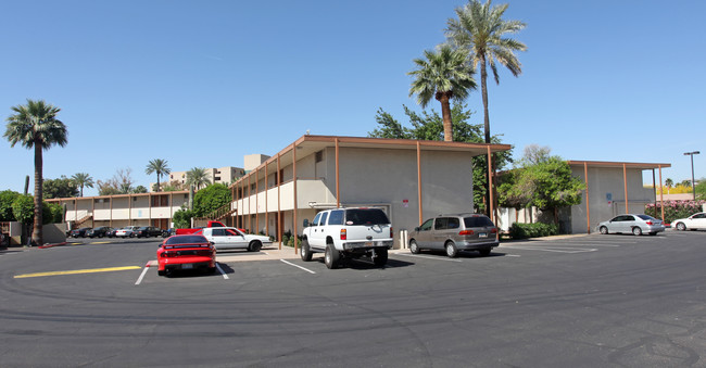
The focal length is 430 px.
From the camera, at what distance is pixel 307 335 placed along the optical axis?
6355 mm

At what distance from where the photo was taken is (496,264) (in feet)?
47.9

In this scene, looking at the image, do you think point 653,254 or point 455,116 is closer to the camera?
point 653,254

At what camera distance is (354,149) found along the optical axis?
23172 mm

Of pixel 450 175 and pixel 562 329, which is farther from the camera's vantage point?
pixel 450 175

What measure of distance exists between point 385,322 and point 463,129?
121ft

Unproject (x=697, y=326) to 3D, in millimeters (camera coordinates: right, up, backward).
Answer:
(5070, -2092, -6332)

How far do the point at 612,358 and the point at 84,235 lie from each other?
66732mm

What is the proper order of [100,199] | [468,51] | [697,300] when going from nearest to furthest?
[697,300], [468,51], [100,199]

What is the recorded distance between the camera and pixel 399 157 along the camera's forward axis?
24297 millimetres

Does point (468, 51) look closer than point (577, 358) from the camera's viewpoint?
No

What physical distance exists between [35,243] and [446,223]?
3809 centimetres

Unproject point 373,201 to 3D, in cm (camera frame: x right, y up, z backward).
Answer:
(109, -94, -2341)

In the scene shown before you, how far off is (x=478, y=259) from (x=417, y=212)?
27.6ft

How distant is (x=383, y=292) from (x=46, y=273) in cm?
1317

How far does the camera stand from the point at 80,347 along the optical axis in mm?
6023

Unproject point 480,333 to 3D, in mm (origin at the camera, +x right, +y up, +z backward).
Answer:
(1852, -2175, -6250)

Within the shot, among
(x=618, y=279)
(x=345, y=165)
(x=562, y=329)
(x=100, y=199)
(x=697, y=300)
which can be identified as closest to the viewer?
(x=562, y=329)

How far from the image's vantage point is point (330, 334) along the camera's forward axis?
251 inches

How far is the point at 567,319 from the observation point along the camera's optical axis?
6941 mm

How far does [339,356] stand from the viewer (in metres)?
5.36

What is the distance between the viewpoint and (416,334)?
20.6 feet

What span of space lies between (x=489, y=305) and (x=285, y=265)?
32.1ft
